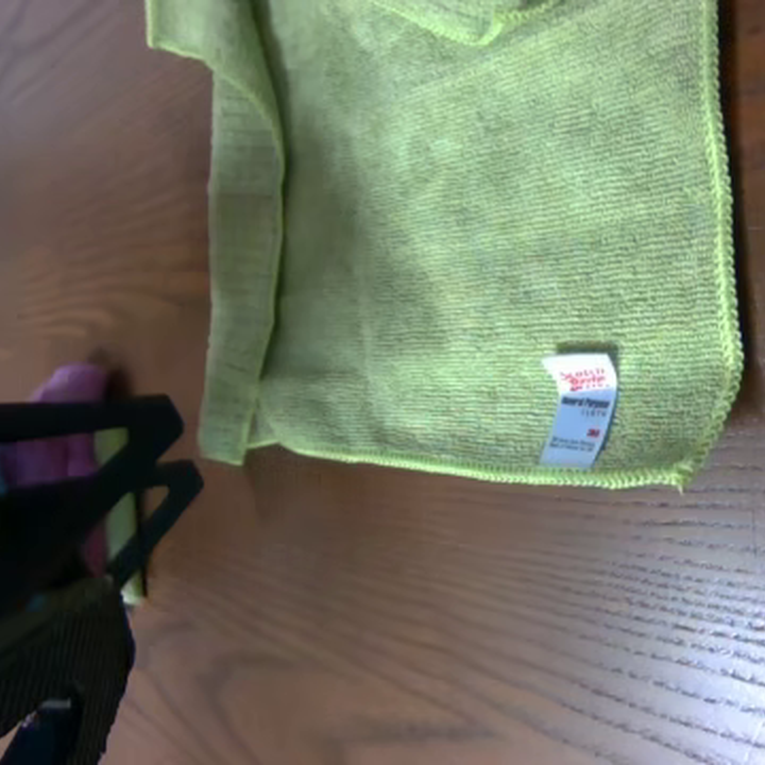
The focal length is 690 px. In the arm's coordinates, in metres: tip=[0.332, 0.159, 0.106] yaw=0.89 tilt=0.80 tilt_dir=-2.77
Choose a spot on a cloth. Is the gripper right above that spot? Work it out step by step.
Cloth: at (470, 200)
Where the gripper would land: (751, 492)
Offset right in the picture ≈ -0.096 m
Offset up in the picture ≈ 0.087 m
Picture right, in the arm's axes = (cos(yaw), sin(yaw)) = (cos(0.89), sin(0.89)) = (0.629, 0.777)
Picture up, in the arm's axes = (-sin(yaw), cos(yaw)) = (-0.777, 0.629)
Move = offset right × picture right + offset up × picture up = -0.096 × (0.629, 0.777) + 0.087 × (-0.777, 0.629) = (-0.128, -0.020) m
New position = tip + move = (0.332, 0.159) + (-0.128, -0.020) = (0.204, 0.139) m
Distance to move = √((-0.128)² + (-0.020)²) = 0.130 m
Lined up (within 0.02 m)? 0.130 ≥ 0.02, so no
